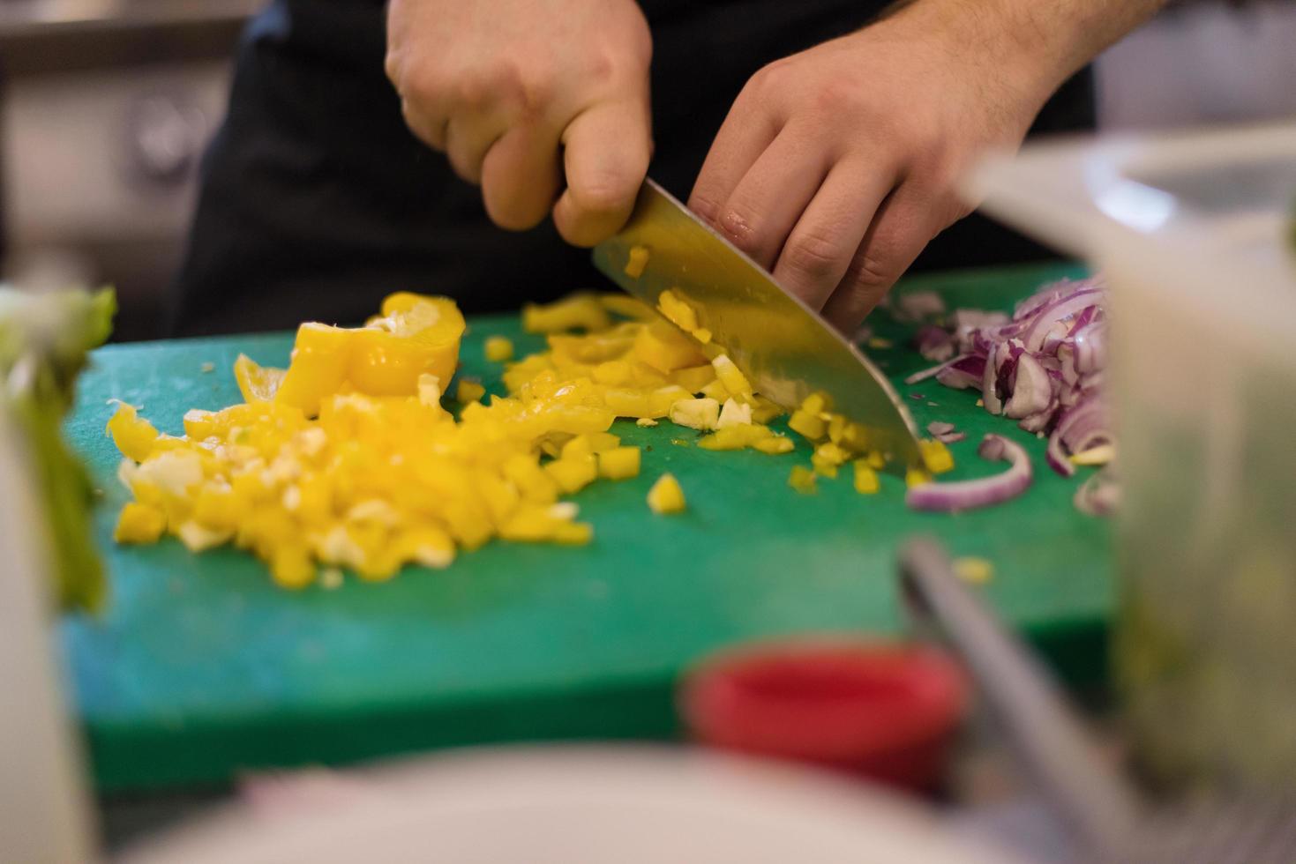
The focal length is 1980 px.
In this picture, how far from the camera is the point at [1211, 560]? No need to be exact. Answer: 0.58m
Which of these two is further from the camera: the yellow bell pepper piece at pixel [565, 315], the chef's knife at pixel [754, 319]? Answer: the yellow bell pepper piece
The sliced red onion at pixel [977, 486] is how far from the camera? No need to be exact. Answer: 0.77m
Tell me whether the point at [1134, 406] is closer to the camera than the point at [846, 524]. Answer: yes
